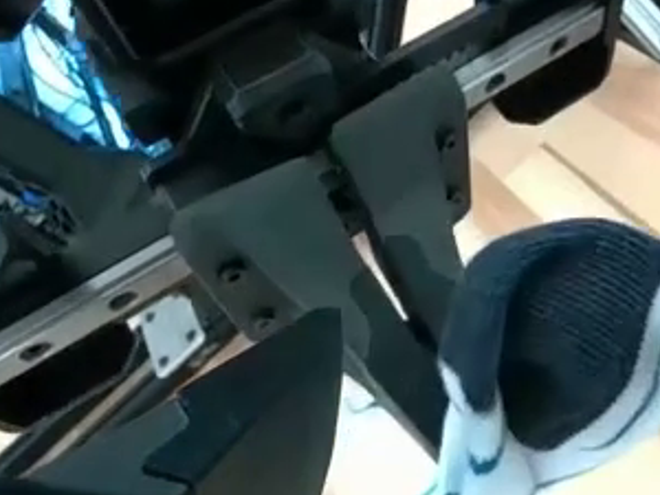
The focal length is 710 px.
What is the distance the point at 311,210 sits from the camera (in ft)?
0.477

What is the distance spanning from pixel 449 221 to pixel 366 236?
0.020 m

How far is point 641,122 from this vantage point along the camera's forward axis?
46.2cm

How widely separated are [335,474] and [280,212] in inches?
14.61

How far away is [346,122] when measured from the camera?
149mm

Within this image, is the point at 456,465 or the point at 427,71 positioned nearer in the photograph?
the point at 456,465

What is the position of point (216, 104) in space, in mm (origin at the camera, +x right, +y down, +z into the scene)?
(-23, -30, 153)

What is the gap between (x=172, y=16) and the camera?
0.136 metres

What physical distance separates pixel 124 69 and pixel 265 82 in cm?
2.7

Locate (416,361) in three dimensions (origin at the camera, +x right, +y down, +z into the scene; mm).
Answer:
(18, 23, 142)

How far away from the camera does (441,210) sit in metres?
0.149

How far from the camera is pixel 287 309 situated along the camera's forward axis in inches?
6.02

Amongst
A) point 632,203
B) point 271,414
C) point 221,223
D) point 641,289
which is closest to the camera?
point 271,414

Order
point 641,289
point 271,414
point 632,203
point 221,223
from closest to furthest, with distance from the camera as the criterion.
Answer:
point 271,414
point 641,289
point 221,223
point 632,203

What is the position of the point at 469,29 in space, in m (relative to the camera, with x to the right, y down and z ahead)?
(0.033, -0.052, 0.164)

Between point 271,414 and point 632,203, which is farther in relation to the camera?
point 632,203

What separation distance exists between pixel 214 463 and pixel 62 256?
4.38 inches

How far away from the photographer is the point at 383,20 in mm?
477

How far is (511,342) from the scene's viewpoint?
10.9 centimetres

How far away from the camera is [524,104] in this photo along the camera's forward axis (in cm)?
19.8

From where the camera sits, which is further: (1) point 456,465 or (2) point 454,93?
(2) point 454,93

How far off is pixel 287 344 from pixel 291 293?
5.5 cm
